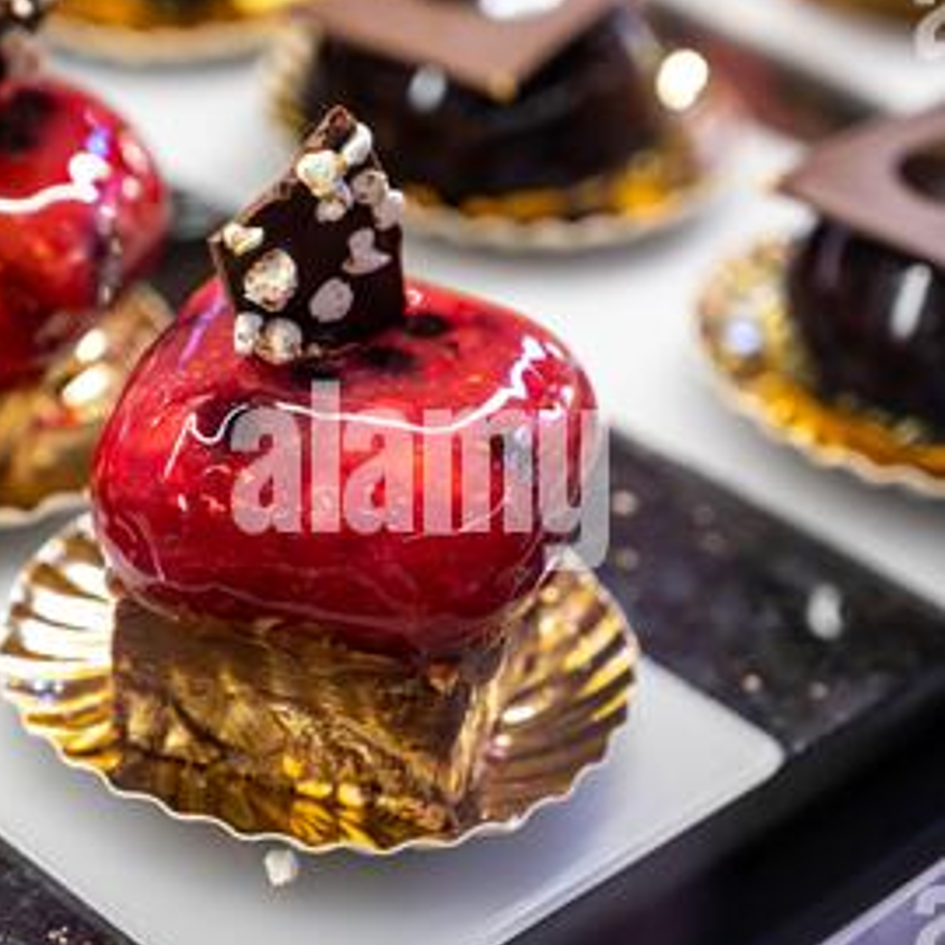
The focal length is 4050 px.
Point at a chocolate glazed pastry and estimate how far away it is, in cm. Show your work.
Position in the image: (509, 131)
Edges: (313, 117), (663, 117)
Span in pixels = 663 − 313 = 350 px
Real span ≈ 6.1 cm
Distance from the camera = focal length × real span / span in pixels = 4050 × 6.1 / 350 = 70.6 cm
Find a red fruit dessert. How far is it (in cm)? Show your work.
Position in the image: (334, 512)
Edges: (285, 827), (369, 134)
Span in pixels = √((369 − 285)² + (827 − 134)²) = 698 px
Real span ≈ 9.1 cm
Distance from the camera = focal length × real span / span in pixels = 4050 × 9.1 / 698 = 52.8 cm
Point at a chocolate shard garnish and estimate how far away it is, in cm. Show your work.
Position in the image: (316, 250)
Edges: (274, 362), (362, 124)
Span in pixels = √((362 − 274)² + (362 − 124)²) = 254 px
Real span ≈ 3.3 cm
Distance from the camera = focal length × real span / span in pixels = 4050 × 3.3 / 254 = 52.6 cm
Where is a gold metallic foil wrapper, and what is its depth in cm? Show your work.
Position in the image: (313, 817)
Edges: (5, 691), (614, 733)
Span in pixels = √((614 − 5)² + (733 − 691)²) = 610 px
Real span ≈ 8.4 cm
Distance from the camera = focal length × real span / span in pixels = 4050 × 8.4 / 610 = 55.8 cm
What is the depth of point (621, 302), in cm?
69.4
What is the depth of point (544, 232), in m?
0.695
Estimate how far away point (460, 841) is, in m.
0.539
